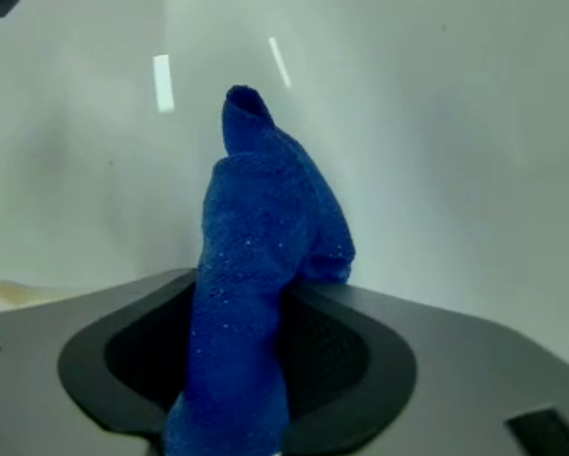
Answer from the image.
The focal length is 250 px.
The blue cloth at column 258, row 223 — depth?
about 9.9 cm
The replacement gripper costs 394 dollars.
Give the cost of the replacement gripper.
The replacement gripper costs 394 dollars.
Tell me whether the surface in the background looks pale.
Yes, the surface in the background looks pale.
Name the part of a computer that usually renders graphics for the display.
The graphics processing unit, or GPU, usually renders graphics for the display.
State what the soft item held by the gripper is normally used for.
It is normally used for wiping or drying surfaces.
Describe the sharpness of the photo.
Somewhat soft and blurry
